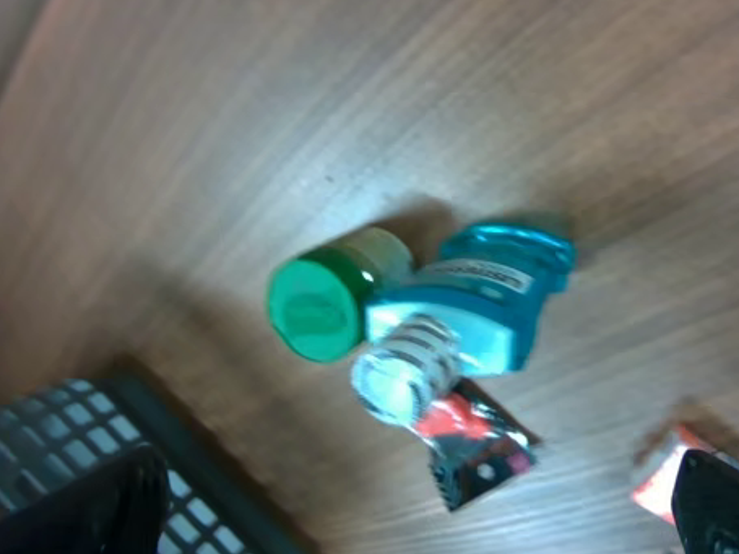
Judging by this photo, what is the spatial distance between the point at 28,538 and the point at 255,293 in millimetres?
387

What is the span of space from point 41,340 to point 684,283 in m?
0.666

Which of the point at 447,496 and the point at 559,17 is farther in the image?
the point at 447,496

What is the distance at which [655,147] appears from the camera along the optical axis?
0.885 feet

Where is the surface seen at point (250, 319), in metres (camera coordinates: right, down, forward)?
(-0.100, 0.036, 0.462)

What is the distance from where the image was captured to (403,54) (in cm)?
32.4

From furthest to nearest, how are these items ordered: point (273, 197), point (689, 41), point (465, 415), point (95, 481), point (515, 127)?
point (273, 197), point (465, 415), point (515, 127), point (689, 41), point (95, 481)

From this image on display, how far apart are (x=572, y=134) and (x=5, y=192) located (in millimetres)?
571

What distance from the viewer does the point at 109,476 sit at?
3.25 inches

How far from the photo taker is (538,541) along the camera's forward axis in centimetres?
38.9

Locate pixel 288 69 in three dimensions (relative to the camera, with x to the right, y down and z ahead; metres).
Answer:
(-0.055, -0.142, 0.367)

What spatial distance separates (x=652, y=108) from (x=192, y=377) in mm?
454

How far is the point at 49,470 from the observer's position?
457mm

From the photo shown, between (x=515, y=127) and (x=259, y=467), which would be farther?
(x=259, y=467)

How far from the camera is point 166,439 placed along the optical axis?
0.535 meters

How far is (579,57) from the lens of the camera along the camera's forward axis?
0.904 ft

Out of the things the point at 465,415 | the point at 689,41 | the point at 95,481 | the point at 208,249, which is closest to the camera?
the point at 95,481

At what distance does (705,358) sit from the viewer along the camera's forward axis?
289mm

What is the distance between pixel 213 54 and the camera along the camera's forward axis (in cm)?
39.4

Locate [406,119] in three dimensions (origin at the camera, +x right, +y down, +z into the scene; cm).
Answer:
(2.4, -10.1, 33.6)

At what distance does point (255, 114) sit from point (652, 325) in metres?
0.305

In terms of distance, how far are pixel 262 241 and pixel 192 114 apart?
111mm
